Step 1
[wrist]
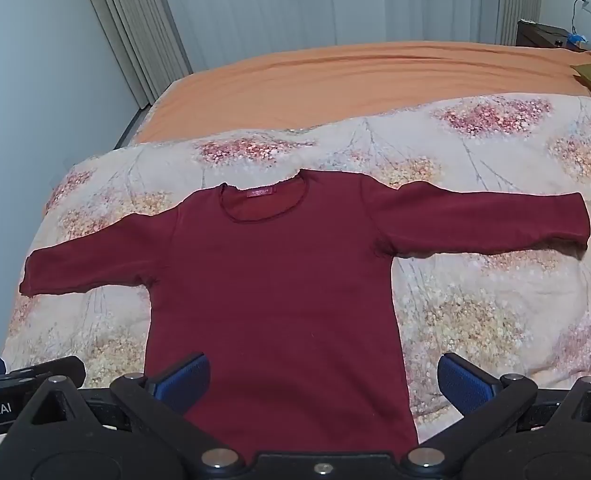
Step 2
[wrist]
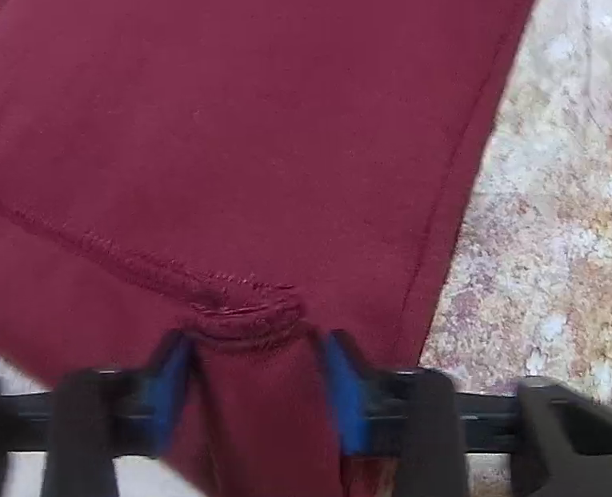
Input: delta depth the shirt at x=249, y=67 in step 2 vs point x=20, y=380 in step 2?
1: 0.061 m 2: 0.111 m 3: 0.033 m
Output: 3
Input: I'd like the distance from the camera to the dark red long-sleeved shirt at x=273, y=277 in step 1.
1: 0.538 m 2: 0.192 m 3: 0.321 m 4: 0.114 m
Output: 1
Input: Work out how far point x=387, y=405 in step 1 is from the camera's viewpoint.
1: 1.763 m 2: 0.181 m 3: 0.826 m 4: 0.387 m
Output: 4
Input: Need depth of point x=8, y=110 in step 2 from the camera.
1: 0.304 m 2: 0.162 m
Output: 1
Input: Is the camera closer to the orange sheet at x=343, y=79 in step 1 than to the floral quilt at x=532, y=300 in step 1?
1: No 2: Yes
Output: 1
